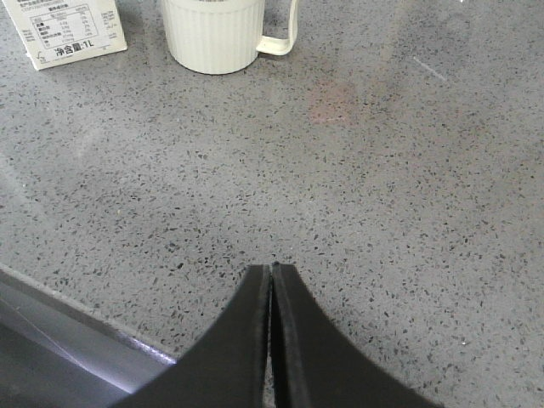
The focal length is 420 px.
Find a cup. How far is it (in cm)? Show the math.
Location: (214, 36)
Edges: (167, 36), (296, 36)
Size in pixels = 296 − 167 = 129 px
True size ≈ 9.8 cm
Depth = focal length × true size / size in pixels = 420 × 9.8 / 129 = 31.9 cm
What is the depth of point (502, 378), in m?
0.21
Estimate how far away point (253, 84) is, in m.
0.33
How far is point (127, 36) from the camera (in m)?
0.34
